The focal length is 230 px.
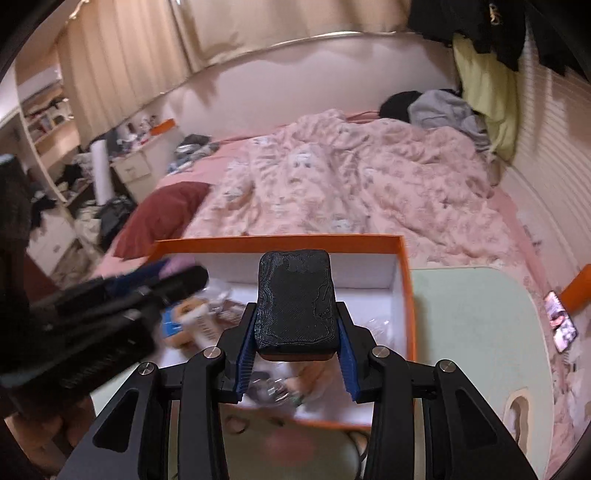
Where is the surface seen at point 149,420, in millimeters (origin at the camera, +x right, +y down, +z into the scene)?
(-42, 49, 41)

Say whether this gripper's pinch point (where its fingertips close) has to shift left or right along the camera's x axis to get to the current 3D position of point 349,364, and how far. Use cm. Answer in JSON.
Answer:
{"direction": "right", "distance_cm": 1.9}

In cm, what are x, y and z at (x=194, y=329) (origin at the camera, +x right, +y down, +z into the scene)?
(-8.9, 6.9, 17.7)

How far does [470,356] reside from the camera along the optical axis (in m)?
0.132

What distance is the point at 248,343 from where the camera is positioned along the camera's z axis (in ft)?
0.279

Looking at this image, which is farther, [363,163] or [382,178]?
[363,163]

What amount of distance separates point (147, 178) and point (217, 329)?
1552mm

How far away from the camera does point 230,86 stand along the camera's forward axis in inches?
44.02

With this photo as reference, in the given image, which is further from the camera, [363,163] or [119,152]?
[119,152]

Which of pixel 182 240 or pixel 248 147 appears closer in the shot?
pixel 182 240

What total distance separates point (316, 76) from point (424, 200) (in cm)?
100.8

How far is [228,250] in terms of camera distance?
0.201 metres

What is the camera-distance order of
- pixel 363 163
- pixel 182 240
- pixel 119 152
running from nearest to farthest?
pixel 182 240 → pixel 363 163 → pixel 119 152

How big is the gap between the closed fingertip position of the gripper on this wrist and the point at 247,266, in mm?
97

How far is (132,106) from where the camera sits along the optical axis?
113.5 centimetres

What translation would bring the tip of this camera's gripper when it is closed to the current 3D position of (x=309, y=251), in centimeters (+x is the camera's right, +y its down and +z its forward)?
(0.7, -3.6, 0.1)

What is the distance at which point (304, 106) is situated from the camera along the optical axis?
1.168 m

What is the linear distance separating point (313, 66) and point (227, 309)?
1.342 metres

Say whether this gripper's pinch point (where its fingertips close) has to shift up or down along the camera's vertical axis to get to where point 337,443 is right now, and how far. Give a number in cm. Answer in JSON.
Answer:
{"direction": "down", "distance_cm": 10.1}

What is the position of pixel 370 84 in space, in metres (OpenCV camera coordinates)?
(0.419, -0.936, 0.971)

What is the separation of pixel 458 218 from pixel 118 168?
1.955m

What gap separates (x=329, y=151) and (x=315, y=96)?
74.1 centimetres

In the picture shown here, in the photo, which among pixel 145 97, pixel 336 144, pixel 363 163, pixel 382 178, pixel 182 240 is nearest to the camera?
pixel 182 240

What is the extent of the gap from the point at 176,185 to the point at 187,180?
1.071 ft

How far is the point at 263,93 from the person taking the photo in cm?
114.2

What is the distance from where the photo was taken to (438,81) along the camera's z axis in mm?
818

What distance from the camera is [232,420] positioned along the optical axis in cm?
14.0
